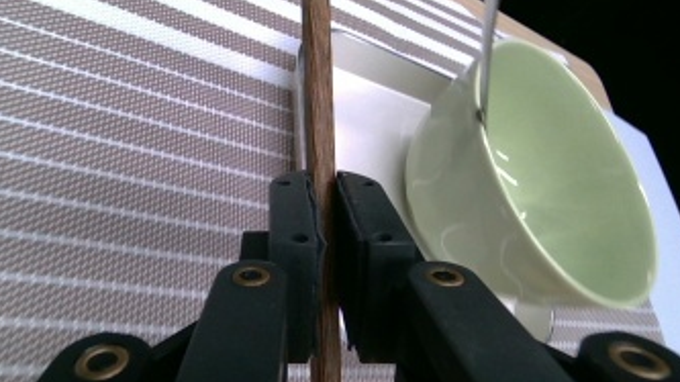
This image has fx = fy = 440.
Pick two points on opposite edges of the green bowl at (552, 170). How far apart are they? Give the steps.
True size ≈ 11.1 cm
Opposite edges: (438, 98), (635, 305)
Apparent size = sqrt((635 - 438)^2 + (305 - 98)^2) = 286 px
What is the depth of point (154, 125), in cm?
16.6
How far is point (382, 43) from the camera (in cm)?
26.2
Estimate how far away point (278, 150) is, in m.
0.194
